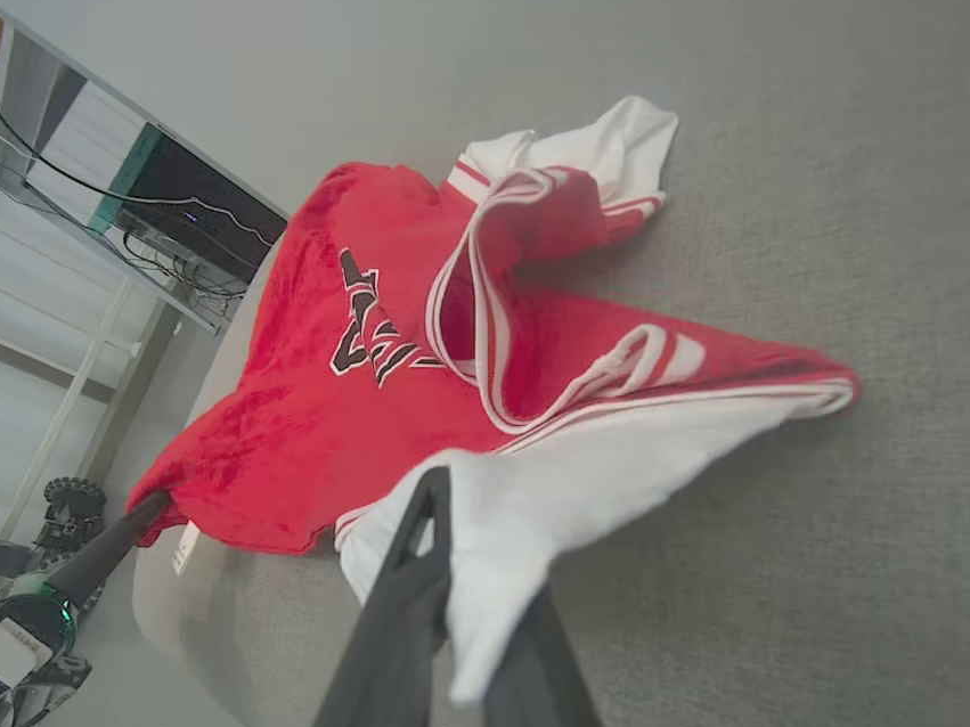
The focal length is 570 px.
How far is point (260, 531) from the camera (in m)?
0.324
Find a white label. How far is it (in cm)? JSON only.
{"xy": [33, 644], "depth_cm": 28.7}
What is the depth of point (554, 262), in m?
0.245
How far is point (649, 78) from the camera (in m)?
0.263
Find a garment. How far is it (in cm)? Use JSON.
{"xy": [383, 270], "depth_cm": 29.0}
